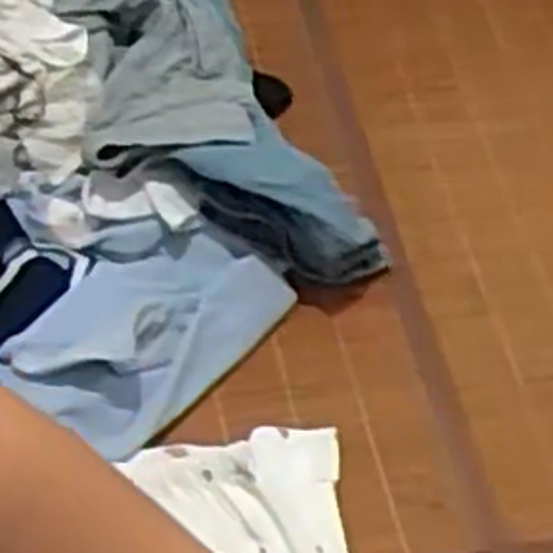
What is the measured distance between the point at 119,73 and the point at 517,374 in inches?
18.44

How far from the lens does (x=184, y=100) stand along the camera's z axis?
3.702 ft

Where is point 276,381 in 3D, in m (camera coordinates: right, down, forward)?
(0.000, 0.096, 1.116)

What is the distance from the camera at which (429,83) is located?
1.374 metres

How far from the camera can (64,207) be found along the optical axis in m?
1.101

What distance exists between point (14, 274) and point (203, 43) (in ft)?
1.049

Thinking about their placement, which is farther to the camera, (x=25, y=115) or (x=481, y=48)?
(x=481, y=48)

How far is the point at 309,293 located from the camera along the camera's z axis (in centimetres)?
117.9

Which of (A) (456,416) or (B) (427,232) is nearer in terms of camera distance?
(A) (456,416)

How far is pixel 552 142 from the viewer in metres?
1.342

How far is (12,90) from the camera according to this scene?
1.103 metres

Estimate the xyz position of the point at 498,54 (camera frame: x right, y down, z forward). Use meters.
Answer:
(0.249, -0.250, 1.407)

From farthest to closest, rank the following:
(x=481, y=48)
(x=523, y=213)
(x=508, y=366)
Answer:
(x=481, y=48) > (x=523, y=213) > (x=508, y=366)

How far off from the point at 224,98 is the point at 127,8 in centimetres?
15.8

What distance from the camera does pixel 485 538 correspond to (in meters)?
1.045

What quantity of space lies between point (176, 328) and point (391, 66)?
18.65 inches

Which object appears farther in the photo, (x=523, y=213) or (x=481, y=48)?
(x=481, y=48)

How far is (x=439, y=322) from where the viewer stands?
1.172 metres

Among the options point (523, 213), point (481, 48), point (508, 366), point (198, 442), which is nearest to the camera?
point (198, 442)

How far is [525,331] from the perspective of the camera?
3.889 ft

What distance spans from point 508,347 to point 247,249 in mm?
263

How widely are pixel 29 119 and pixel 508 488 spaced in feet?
1.767

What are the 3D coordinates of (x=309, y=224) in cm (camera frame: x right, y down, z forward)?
(2.8, -4.5, 108.0)
